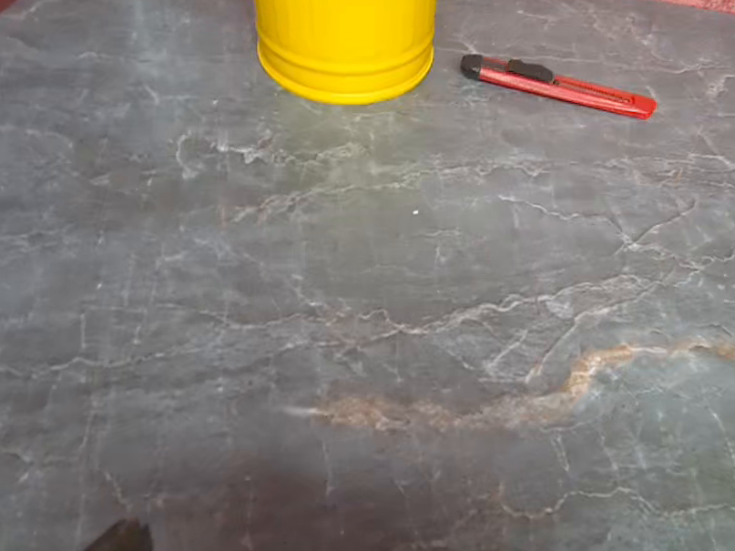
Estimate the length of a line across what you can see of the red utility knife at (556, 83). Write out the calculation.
Physical size ≈ 10.4 cm
Edge pixels: (461, 61), (656, 108)
Apparent size = √((656 − 461)² + (108 − 61)²) = 201 px
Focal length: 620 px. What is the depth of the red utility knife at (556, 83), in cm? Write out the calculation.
Distance = focal length × physical size ÷ apparent size = 620 × 10.4 ÷ 201 = 32.1 cm
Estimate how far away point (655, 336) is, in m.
0.229
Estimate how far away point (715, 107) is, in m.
0.332
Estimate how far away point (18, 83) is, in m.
0.285
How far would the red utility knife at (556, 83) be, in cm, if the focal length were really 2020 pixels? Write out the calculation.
Distance = focal length × physical size ÷ apparent size = 2020 × 10.4 ÷ 201 = 104.5 cm
